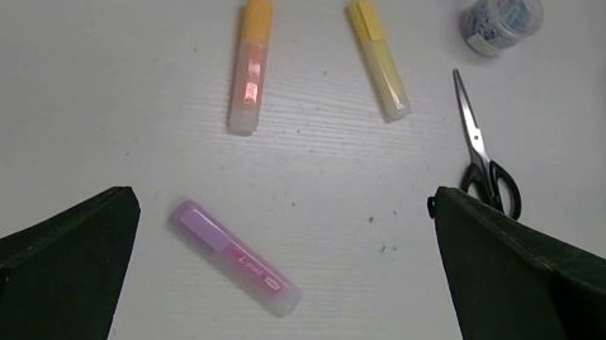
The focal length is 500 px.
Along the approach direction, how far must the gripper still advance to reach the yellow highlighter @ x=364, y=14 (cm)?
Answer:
Estimated 29.7 cm.
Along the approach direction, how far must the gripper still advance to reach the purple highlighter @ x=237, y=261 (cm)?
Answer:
Estimated 8.4 cm.
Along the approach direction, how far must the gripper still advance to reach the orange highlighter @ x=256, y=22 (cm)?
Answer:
Estimated 26.0 cm.
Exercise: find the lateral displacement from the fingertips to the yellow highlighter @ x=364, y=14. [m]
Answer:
From here, 0.062 m to the right.
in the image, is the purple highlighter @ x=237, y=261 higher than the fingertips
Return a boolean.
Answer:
False.
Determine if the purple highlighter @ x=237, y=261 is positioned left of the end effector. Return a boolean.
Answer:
True
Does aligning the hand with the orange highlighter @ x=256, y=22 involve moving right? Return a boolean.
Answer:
False
